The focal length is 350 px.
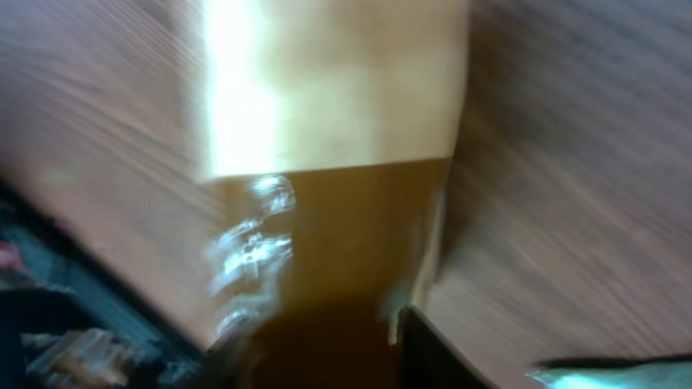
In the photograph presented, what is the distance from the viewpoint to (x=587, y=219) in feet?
0.61

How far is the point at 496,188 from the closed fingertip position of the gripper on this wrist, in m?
0.14

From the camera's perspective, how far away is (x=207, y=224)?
0.31 metres

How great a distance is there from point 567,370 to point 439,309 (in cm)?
8.7

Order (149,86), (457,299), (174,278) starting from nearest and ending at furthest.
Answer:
(457,299), (149,86), (174,278)

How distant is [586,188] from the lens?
18.1 cm

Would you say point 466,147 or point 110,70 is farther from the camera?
point 110,70

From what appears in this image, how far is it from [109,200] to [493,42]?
1.203 ft

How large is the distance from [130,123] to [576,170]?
326mm

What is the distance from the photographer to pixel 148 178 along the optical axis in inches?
12.35

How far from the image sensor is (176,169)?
0.965 ft

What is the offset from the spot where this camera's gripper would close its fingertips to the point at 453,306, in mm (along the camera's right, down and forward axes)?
(77, 43, 146)

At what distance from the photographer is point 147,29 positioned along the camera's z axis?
9.82 inches

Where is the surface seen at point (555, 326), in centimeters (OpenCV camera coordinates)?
(13.3, 8.4, 21.8)

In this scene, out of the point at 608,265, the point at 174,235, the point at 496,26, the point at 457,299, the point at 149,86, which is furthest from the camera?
the point at 174,235

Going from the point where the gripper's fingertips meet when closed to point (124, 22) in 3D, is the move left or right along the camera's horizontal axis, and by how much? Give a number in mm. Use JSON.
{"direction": "left", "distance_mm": 160}

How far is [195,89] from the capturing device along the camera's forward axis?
0.25m

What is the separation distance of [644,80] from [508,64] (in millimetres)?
57

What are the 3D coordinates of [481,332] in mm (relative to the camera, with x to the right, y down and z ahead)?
(96, 96, 240)

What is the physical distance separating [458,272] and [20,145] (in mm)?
460

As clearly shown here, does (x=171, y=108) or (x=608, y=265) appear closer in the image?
(x=608, y=265)

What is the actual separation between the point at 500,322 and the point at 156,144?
0.30m

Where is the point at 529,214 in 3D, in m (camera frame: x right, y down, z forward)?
(0.105, 0.012, 0.197)

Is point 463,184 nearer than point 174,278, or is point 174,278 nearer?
point 463,184

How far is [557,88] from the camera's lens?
0.554ft

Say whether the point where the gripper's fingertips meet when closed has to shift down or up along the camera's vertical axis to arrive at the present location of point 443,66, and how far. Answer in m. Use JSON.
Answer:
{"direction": "up", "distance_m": 0.100}

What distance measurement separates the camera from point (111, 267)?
1.303 ft
